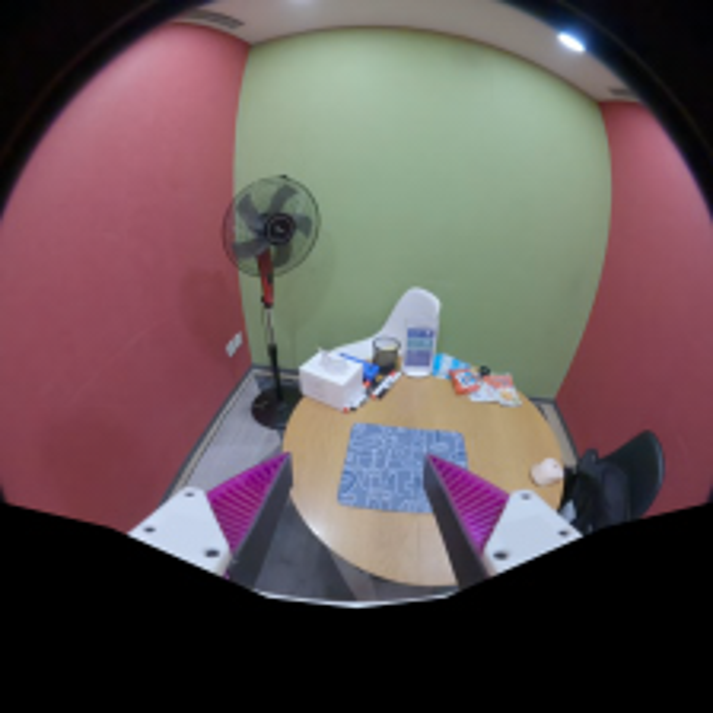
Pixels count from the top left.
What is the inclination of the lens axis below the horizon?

33 degrees

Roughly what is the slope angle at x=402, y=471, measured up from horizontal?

0 degrees

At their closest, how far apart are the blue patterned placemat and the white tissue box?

66mm

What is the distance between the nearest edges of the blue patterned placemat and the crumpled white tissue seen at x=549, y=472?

182mm

